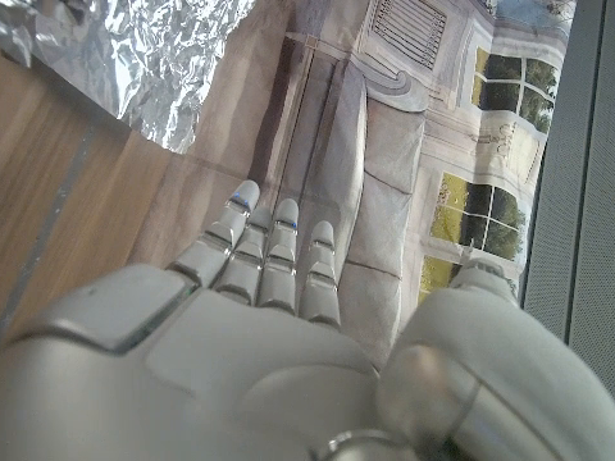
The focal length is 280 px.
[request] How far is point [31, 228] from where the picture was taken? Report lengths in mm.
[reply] I'd say 239 mm.
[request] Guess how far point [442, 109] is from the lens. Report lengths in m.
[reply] It's about 0.733 m away.
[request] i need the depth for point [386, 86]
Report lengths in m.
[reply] Approximately 0.683 m.
